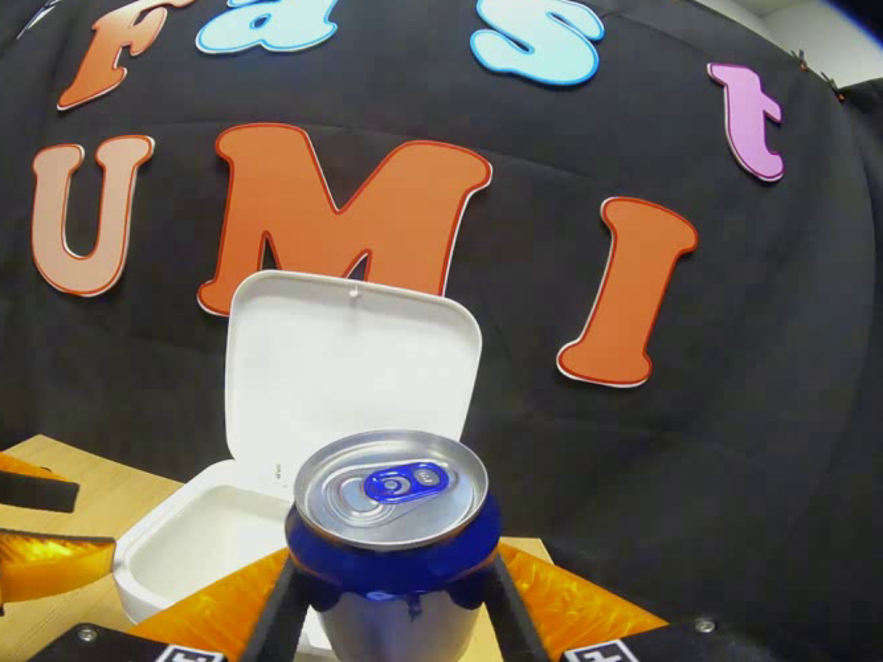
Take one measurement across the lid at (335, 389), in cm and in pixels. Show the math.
Physical span ≈ 19.1 cm
Opposite edges: (226, 375), (467, 407)
Span in the image = √((467 - 226)² + (407 - 375)²) = 243 px
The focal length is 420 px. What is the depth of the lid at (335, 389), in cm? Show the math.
Depth = focal length · physical span / span in the image = 420 · 19.1 / 243 = 33.0 cm
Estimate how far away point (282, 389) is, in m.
0.322
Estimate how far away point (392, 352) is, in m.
0.300
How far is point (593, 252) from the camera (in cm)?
47.5
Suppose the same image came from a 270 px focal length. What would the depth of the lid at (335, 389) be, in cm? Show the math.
Depth = focal length · physical span / span in the image = 270 · 19.1 / 243 = 21.2 cm
